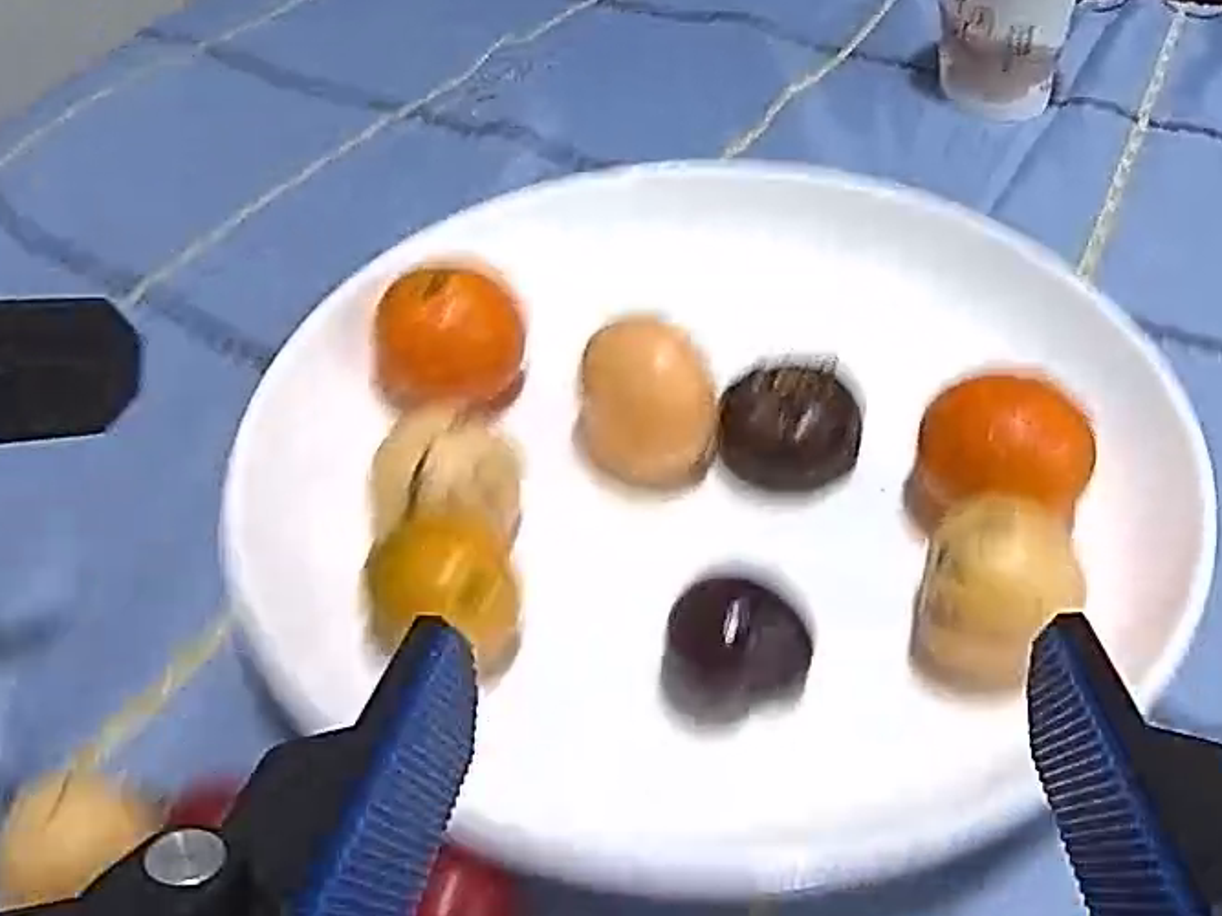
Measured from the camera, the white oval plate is 24 cm away.
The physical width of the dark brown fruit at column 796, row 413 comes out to 4 cm.
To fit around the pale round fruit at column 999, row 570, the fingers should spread 3 cm.
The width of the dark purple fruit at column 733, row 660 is 3 cm.
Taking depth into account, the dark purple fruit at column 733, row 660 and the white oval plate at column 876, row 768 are 4 cm apart.
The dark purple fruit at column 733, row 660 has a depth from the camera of 24 cm.
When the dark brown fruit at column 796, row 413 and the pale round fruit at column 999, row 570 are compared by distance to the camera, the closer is the pale round fruit.
